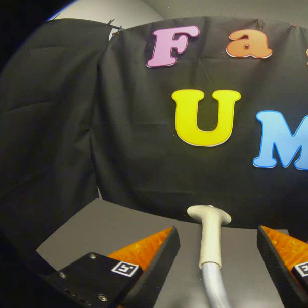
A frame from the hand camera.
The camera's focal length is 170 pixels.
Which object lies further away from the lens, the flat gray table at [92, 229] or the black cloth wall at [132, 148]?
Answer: The black cloth wall is the farther one.
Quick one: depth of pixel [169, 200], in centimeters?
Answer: It's about 84.4 cm away.
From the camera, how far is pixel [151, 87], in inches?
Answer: 29.2 in or so.
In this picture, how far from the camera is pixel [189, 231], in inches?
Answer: About 12.5 in from the camera.
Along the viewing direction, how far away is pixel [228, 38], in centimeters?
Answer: Approximately 60.1 cm.
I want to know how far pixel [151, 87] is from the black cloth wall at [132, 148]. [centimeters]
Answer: About 34.1 cm apart.
